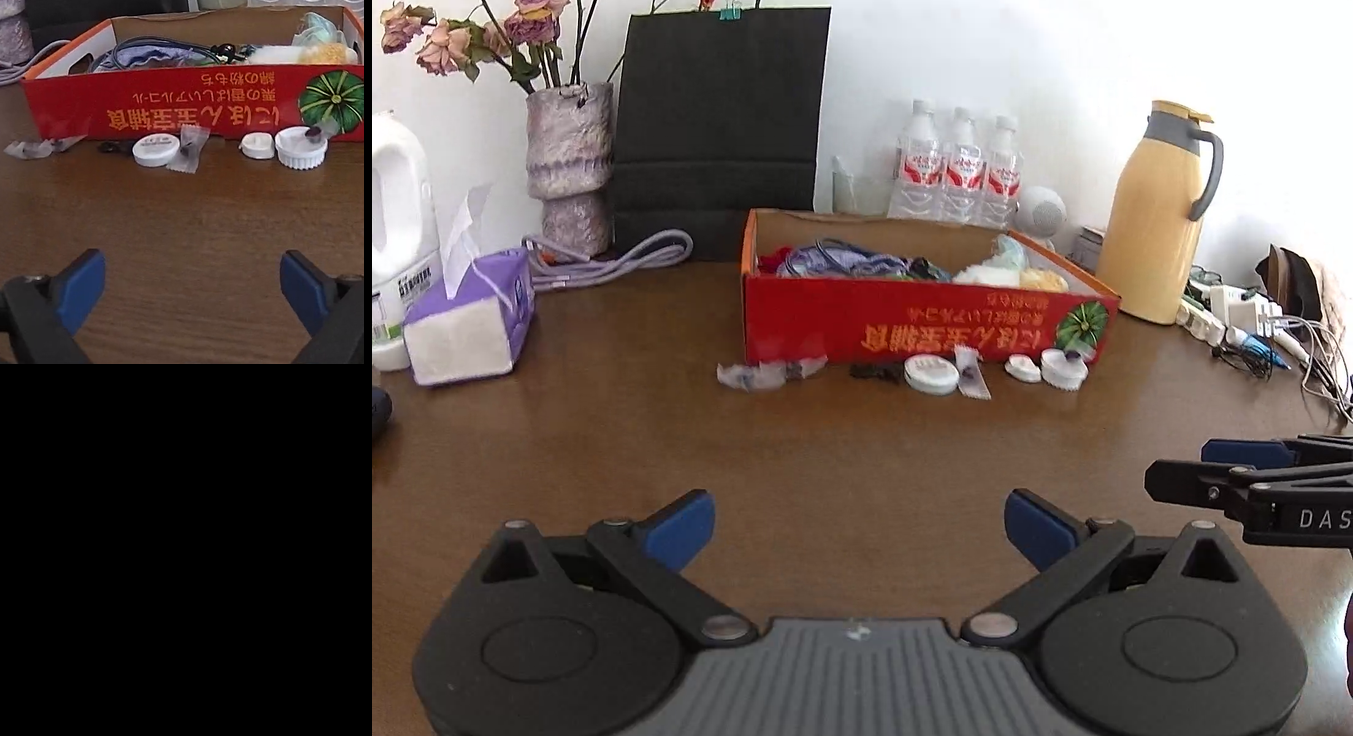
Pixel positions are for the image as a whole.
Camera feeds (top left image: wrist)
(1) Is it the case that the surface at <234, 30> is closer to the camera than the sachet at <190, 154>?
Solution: No.
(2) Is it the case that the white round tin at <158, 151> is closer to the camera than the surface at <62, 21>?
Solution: Yes.
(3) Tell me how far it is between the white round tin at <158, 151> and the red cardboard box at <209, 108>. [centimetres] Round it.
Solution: 6 centimetres.
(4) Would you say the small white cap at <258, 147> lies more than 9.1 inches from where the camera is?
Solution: Yes.
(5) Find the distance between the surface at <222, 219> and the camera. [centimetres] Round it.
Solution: 27 centimetres.
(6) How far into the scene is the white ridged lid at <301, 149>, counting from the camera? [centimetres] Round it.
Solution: 30 centimetres.
